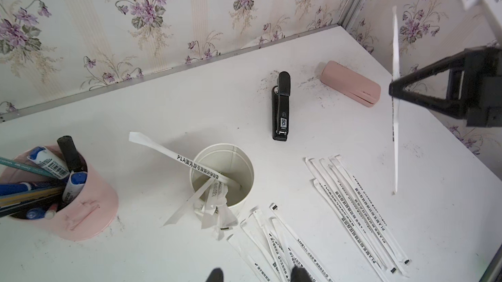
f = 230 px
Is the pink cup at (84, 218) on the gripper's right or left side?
Left, as far as I can tell.
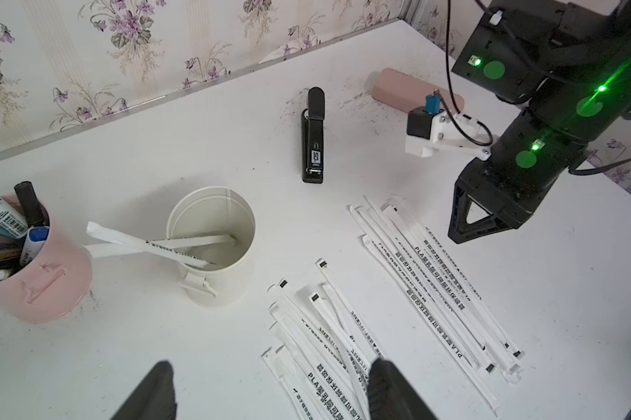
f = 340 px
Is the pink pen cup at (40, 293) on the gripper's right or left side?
Left, as far as I can tell.
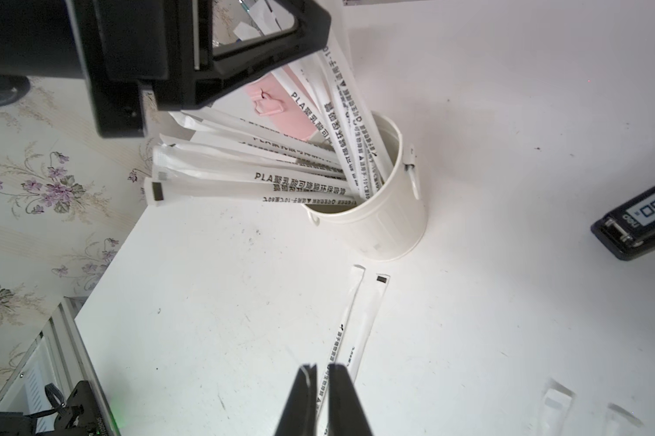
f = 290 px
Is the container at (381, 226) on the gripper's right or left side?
Right, as far as I can tell.
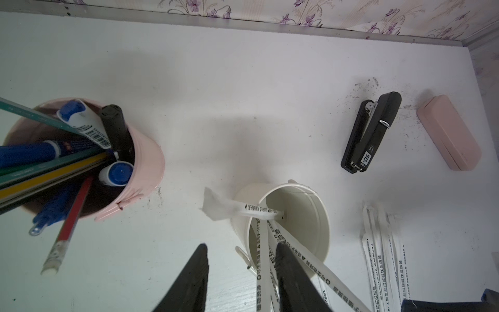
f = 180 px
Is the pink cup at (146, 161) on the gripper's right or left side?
Left, as far as I can tell.
